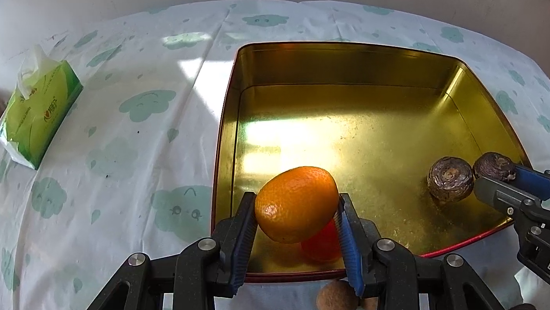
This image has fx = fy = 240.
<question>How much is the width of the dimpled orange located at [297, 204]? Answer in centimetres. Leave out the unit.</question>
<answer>3.9</answer>
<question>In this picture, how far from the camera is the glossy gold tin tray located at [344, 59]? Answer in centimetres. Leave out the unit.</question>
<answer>21.0</answer>
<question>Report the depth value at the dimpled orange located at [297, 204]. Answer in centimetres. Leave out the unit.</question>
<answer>9.8</answer>
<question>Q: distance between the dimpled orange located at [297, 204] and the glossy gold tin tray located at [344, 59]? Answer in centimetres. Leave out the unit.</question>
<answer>15.6</answer>
